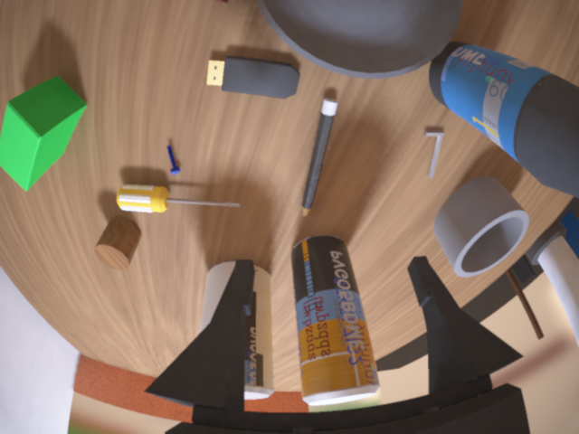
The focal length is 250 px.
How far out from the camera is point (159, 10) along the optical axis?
0.092 m

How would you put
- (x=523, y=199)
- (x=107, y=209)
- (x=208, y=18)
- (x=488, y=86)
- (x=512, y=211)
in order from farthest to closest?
1. (x=523, y=199)
2. (x=107, y=209)
3. (x=512, y=211)
4. (x=208, y=18)
5. (x=488, y=86)

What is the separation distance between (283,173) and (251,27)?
9.9 centimetres

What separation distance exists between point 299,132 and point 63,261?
33.2cm

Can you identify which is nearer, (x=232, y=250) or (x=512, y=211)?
(x=512, y=211)

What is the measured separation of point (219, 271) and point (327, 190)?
0.123 m

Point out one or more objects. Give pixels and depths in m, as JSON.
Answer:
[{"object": "can", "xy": [330, 324], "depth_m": 0.153}, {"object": "bottle", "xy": [514, 108], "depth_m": 0.067}, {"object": "hex key", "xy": [436, 148], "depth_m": 0.159}, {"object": "plug", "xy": [254, 76], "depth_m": 0.120}, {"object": "screwdriver", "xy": [155, 199], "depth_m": 0.159}, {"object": "bolt", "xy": [173, 162], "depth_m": 0.155}]

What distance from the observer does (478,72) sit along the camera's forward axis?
0.084 meters

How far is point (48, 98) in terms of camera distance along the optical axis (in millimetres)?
91

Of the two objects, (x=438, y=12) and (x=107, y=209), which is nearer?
(x=438, y=12)

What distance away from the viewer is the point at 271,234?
0.214 metres

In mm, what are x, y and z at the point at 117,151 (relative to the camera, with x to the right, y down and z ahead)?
(-125, -48, 148)

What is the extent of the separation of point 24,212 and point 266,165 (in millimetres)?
290

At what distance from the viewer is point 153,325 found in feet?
1.141

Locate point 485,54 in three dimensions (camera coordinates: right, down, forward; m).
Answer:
(0.100, -0.083, 0.081)

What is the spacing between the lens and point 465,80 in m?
0.094

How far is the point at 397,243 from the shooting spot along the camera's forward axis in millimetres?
234

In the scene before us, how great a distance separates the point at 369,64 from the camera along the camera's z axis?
10.9cm
